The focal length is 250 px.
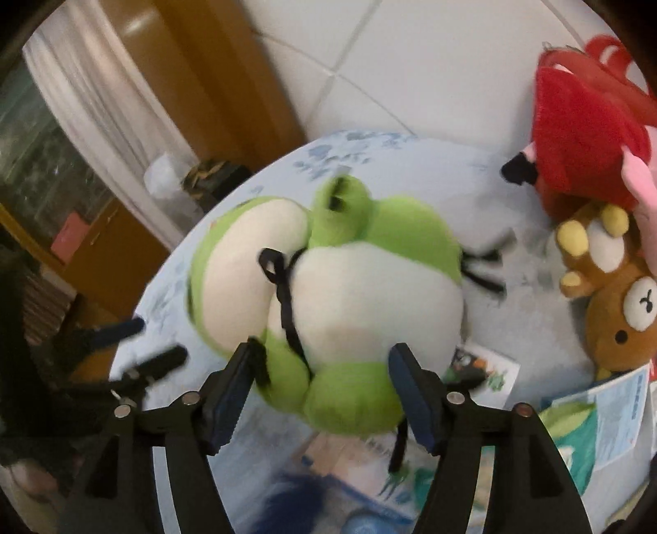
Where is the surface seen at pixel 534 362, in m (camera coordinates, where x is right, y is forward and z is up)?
(0.205, 0.172, -0.080)

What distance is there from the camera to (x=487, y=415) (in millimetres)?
64

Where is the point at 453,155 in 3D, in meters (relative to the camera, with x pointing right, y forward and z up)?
(0.224, 0.355, 0.214)

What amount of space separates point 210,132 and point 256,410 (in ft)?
2.236

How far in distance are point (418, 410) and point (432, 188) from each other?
333 mm

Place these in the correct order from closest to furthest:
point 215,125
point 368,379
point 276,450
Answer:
1. point 368,379
2. point 276,450
3. point 215,125

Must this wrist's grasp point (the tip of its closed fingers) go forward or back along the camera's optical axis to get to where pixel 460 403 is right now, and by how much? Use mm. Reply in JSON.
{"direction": "back", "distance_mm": 59}

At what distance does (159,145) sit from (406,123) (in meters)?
1.249

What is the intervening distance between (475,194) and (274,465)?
414mm

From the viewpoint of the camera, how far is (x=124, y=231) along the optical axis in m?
1.061

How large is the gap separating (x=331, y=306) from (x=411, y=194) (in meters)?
0.276

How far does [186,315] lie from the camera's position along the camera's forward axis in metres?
0.346

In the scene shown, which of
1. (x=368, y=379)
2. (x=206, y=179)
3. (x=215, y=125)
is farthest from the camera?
(x=206, y=179)

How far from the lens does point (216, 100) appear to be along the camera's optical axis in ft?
1.503

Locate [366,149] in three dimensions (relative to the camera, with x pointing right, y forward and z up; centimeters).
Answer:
(8.2, 43.2, 24.8)

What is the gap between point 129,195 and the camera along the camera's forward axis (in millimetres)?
920

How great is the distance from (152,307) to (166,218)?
3.131 ft

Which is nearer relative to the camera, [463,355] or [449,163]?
[463,355]

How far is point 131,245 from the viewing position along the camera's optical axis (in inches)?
44.05

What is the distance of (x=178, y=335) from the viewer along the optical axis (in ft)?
1.087

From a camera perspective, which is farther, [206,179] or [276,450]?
[206,179]

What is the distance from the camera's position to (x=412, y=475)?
5.96 inches

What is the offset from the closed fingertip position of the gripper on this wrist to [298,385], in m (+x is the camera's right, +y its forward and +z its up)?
(-0.014, -0.007, -0.017)

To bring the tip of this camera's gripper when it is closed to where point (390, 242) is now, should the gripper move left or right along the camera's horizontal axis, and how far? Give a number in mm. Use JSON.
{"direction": "right", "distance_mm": 37}

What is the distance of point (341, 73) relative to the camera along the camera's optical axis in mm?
393

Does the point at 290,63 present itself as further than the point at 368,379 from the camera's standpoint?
Yes

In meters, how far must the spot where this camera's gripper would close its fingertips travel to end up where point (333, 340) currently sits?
0.010
